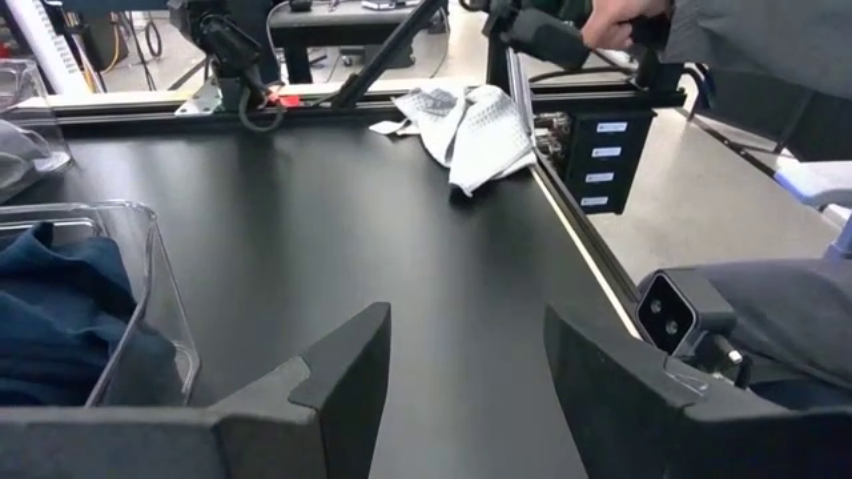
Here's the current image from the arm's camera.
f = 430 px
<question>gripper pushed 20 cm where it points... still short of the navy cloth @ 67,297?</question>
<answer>No.</answer>
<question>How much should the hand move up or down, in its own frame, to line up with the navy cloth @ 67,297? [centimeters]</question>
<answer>down: 4.2</answer>
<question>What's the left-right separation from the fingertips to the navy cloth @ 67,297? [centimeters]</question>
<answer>left: 19.1</answer>
